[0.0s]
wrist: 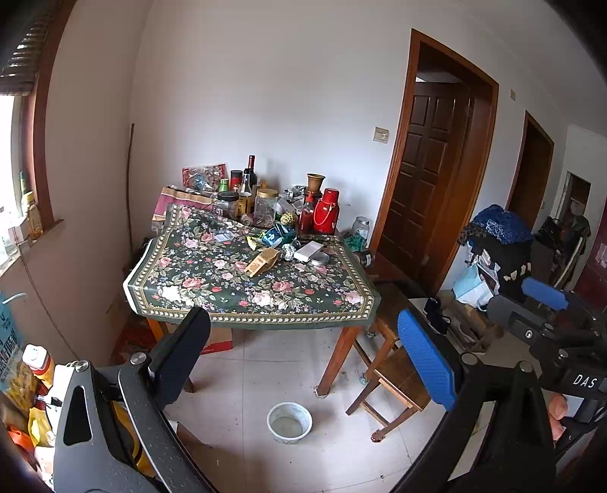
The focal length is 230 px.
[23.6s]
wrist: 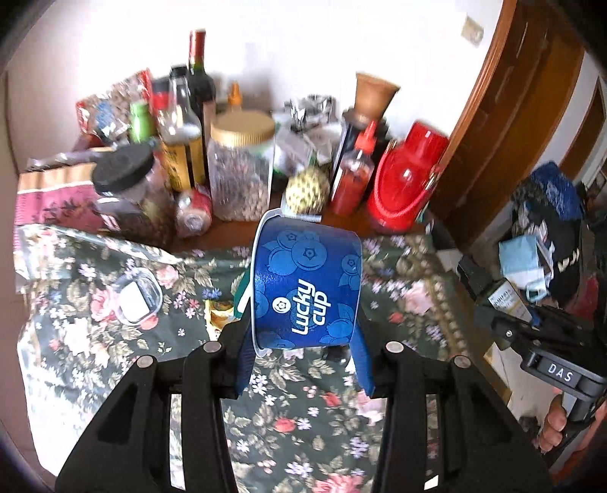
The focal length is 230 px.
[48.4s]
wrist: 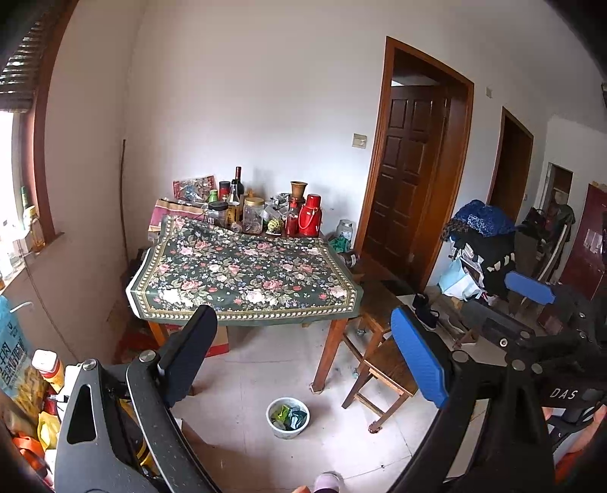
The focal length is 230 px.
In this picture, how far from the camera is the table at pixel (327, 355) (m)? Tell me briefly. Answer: Somewhere near 0.915 m.
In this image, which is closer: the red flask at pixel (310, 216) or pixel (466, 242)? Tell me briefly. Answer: Going with the red flask at pixel (310, 216).
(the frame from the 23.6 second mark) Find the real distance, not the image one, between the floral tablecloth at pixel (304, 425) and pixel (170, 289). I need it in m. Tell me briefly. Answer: Roughly 0.234 m in a straight line.
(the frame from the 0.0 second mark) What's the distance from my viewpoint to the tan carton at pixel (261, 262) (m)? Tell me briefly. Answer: Maybe 0.692 m.
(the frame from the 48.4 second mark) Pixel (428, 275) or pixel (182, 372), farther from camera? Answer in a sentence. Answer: Pixel (428, 275), it's more distant.
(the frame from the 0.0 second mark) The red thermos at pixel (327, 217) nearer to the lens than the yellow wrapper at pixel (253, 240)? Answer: no
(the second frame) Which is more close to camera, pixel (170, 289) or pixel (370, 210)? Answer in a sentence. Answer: The closer one is pixel (170, 289).
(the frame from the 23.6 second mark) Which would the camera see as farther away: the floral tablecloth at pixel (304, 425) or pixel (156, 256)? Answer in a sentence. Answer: Pixel (156, 256), it's more distant.
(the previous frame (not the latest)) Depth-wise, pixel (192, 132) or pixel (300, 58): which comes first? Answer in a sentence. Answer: Pixel (192, 132) is closest.
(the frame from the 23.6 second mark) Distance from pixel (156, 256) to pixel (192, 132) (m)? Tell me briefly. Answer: Straight line: 0.193 m.
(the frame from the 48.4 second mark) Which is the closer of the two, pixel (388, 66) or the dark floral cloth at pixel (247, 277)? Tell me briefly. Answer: Going with the dark floral cloth at pixel (247, 277).
